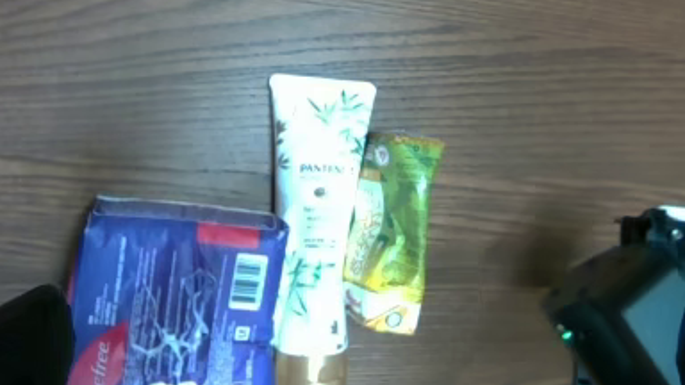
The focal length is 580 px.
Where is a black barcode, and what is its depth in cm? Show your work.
Pixel: (250, 266)
Endpoints: (244, 309), (253, 253)
Size in the image = sqrt((253 - 244)^2 + (309 - 253)^2) = 57 px
Actual size ≈ 3.4 cm
Distance = focal length * actual size / size in the image = 580 * 3.4 / 57 = 34.6 cm
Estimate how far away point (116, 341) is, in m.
0.32
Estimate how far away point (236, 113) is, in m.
0.41
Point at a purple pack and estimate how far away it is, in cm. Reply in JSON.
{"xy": [175, 278], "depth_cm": 33.5}
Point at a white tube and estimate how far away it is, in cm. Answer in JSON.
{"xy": [321, 106], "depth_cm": 41.2}
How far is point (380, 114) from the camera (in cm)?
44.3
